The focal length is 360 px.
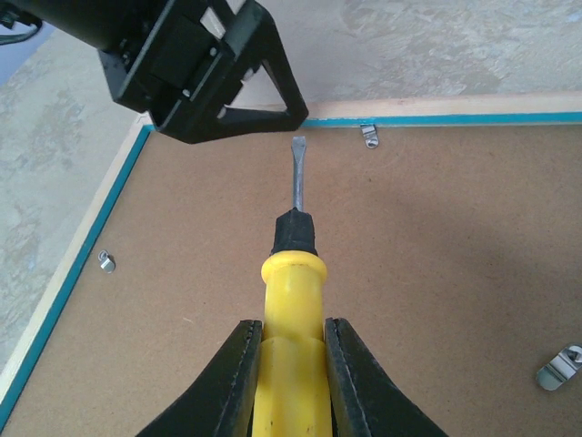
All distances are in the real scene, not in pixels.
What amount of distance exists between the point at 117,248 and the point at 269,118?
0.500 ft

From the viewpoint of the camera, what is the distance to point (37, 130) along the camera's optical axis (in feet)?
1.319

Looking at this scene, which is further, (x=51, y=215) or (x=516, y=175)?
(x=51, y=215)

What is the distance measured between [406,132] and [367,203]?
0.172ft

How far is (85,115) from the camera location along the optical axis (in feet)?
1.244

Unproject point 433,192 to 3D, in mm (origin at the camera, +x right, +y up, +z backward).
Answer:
(77, 13, -192)

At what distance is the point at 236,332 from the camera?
8.6cm

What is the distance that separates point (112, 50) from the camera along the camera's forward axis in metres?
0.159

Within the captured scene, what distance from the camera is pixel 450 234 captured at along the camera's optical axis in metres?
0.179

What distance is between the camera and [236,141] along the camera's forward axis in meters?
0.265

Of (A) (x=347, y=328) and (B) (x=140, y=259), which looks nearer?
(A) (x=347, y=328)

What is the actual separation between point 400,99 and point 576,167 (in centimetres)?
9.9

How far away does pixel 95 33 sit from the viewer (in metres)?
0.149

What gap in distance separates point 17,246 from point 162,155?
16.2 centimetres

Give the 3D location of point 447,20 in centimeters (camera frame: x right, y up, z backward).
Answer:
(11.5, 14.3, -25.8)

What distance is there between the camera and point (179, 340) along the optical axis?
0.205 m

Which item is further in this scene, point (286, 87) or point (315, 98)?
point (315, 98)

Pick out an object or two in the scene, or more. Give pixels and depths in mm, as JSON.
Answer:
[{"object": "yellow-handled flat screwdriver", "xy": [293, 355], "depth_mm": 82}]
